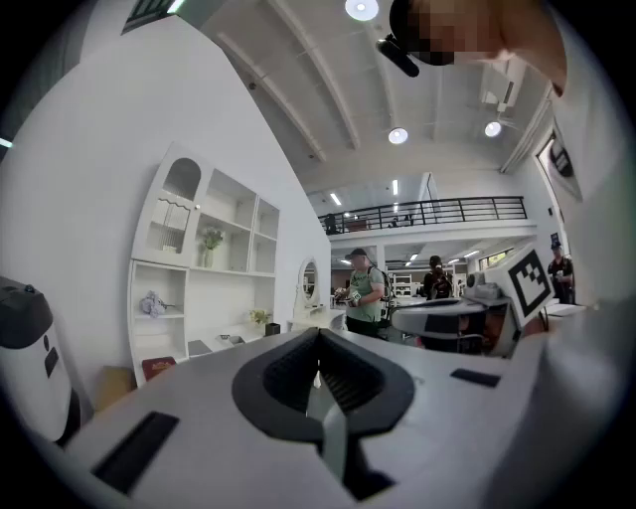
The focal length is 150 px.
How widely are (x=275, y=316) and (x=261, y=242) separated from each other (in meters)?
0.69

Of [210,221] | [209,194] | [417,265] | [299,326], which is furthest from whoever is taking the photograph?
[417,265]

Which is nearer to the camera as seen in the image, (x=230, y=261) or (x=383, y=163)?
(x=230, y=261)

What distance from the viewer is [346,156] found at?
519.5cm

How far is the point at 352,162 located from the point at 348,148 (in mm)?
710

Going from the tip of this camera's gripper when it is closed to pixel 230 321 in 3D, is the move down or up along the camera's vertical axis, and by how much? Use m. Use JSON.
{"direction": "down", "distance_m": 0.507}

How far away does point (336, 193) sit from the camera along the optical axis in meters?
5.85

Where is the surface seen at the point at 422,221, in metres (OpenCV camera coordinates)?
(3.306, -1.055, 4.101)

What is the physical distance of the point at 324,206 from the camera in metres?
6.61

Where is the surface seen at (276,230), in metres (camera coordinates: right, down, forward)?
(-0.375, -0.225, 1.338)

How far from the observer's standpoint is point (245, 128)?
124.1 cm

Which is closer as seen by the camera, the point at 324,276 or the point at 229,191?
the point at 229,191

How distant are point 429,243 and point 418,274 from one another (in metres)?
1.83

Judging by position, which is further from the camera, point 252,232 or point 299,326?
point 299,326

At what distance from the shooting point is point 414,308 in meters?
0.15

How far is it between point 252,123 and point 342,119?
421.3 cm

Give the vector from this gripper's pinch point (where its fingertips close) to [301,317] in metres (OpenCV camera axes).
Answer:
(-0.218, 0.773, 1.763)

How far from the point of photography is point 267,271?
51.13 inches

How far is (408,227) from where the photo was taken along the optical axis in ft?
13.25

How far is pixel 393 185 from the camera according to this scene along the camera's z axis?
17.639 feet

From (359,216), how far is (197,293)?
496.1cm

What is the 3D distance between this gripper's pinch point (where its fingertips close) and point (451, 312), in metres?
0.13

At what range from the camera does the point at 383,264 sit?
13.939 ft

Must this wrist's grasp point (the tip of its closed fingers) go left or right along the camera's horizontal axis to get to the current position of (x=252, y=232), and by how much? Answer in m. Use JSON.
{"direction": "left", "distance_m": 0.500}

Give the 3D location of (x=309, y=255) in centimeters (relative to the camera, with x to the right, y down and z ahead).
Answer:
(-12.6, 2.1, 232.6)

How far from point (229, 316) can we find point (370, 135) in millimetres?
6229

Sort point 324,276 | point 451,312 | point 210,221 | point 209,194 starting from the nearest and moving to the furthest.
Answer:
1. point 451,312
2. point 210,221
3. point 209,194
4. point 324,276
